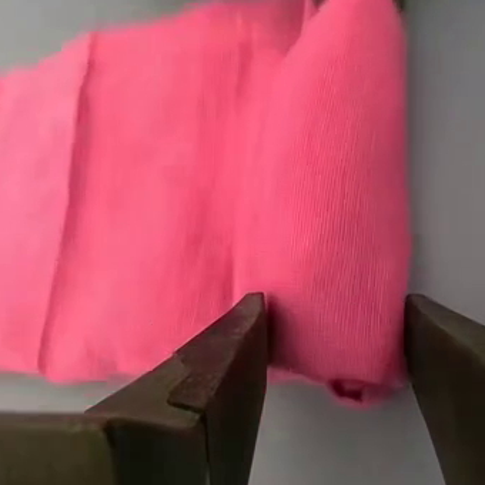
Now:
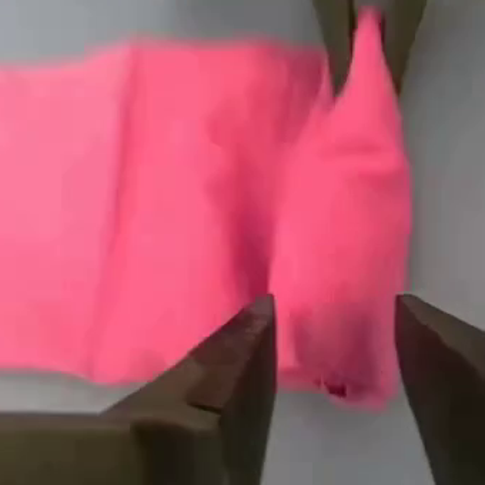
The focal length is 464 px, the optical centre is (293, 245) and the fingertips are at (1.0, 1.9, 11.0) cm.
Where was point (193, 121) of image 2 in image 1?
[151, 105]
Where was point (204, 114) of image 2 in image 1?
[163, 95]
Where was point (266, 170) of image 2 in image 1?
[233, 148]
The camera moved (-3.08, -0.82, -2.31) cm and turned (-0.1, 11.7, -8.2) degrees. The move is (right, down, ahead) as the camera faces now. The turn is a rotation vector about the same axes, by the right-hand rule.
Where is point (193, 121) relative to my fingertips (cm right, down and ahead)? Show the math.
In image 1: (151, 105)
Lens distortion: small
With the camera's turn undone = (151, 105) rotated by (0.1, -11.7, 8.2) degrees = (63, 65)
Parallax in x = 63 - 193 = -130 px
Pixels from centre = 63 - 293 = -230 px
Depth = (focal length · move right - pixels from centre · move ahead) / parallax = (464 · (-3.08) - (-230) · (-2.31)) / (-130) = (-1429.12 - 531.3) / (-130) = -1960.42 / (-130) = 15.1 cm
Right of the camera = (x - centre x) · depth / focal length = (193 - 293) · 15.1 / 464 = -3.3 cm
Down from the camera = (y - centre y) · depth / focal length = (121 - 245) · 15.1 / 464 = -4.0 cm
From the fingertips = (right, down, depth) - fingertips = (-3.3, -4.0, 15.1) - (1.0, 1.9, 11.0) = (-4.3, -5.9, 4.1) cm
Between the fingers? no
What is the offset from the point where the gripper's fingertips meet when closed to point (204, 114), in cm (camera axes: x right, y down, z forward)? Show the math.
In image 1: (163, 95)
Lens distortion: small
With the camera's turn undone = (163, 95) rotated by (0.1, -11.7, 8.2) degrees = (79, 57)
Parallax in x = 79 - 204 = -125 px
Pixels from centre = 79 - 293 = -214 px
Depth = (focal length · move right - pixels from centre · move ahead) / parallax = (464 · (-3.08) - (-214) · (-2.31)) / (-125) = (-1429.12 - 494.34) / (-125) = -1923.46 / (-125) = 15.4 cm
Right of the camera = (x - centre x) · depth / focal length = (204 - 293) · 15.4 / 464 = -3.0 cm
Down from the camera = (y - centre y) · depth / focal length = (114 - 245) · 15.4 / 464 = -4.3 cm
From the fingertips = (right, down, depth) - fingertips = (-3.0, -4.3, 15.4) - (1.0, 1.9, 11.0) = (-4.0, -6.2, 4.4) cm
Between the fingers? no
